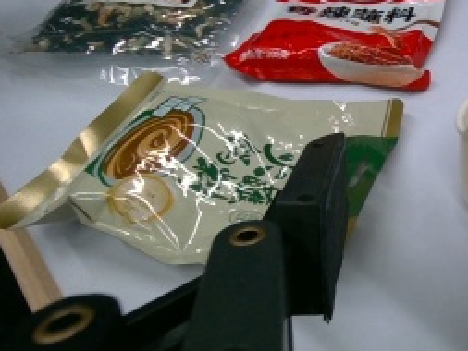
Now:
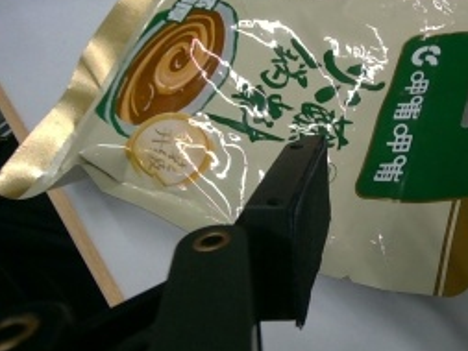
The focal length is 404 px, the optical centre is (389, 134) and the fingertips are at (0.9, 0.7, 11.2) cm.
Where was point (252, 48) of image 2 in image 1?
[212, 139]
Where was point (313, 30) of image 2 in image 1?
[258, 130]
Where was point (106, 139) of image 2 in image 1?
[91, 188]
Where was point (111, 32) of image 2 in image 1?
[107, 120]
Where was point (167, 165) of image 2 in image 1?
[137, 208]
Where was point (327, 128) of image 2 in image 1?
[259, 192]
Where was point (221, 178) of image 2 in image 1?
[177, 220]
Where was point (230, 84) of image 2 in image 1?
[193, 158]
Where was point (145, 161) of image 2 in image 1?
[120, 204]
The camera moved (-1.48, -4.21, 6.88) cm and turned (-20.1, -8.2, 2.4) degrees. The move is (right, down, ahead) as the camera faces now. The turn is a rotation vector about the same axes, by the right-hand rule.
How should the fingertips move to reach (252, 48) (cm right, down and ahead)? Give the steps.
Same point in image 1: (212, 139)
Lens distortion: small
Without the rotation = (212, 139) rotated by (20.1, 8.2, -2.4) degrees = (267, 2)
Shift in y = 2 − 48 = -46 px
Pixels from centre = 2 − 134 = -132 px
Depth = (focal length × move down − pixels from centre × move ahead) ÷ shift = (404 × (-4.21) − (-132) × 6.88) ÷ (-46) = (-1700.84 − (-908.16)) ÷ (-46) = -792.68 ÷ (-46) = 17.2 cm
Right of the camera = (x − centre x) × depth ÷ focal length = (252 − 389) × 17.2 ÷ 404 = -5.8 cm
Down from the camera = (y − centre y) × depth ÷ focal length = (48 − 134) × 17.2 ÷ 404 = -3.7 cm
From the fingertips = (right, down, depth) − fingertips = (-5.8, -3.7, 17.2) − (0.9, 0.7, 11.2) = (-6.7, -4.4, 6.0) cm
Would the fingertips close on that exact spot? no
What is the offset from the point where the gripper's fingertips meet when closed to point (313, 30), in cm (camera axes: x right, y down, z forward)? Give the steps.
Same point in image 1: (258, 130)
Lens distortion: small
Without the rotation = (258, 130) rotated by (20.1, 8.2, -2.4) degrees = (311, -11)
Shift in y = -11 − 30 = -41 px
Pixels from centre = -11 − 134 = -145 px
Depth = (focal length × move down − pixels from centre × move ahead) ÷ shift = (404 × (-4.21) − (-145) × 6.88) ÷ (-41) = (-1700.84 − (-997.6)) ÷ (-41) = -703.24 ÷ (-41) = 17.2 cm
Right of the camera = (x − centre x) × depth ÷ focal length = (313 − 389) × 17.2 ÷ 404 = -3.2 cm
Down from the camera = (y − centre y) × depth ÷ focal length = (30 − 134) × 17.2 ÷ 404 = -4.4 cm
From the fingertips = (right, down, depth) − fingertips = (-3.2, -4.4, 17.2) − (0.9, 0.7, 11.2) = (-4.1, -5.1, 6.0) cm
Would the fingertips close on that exact spot? no
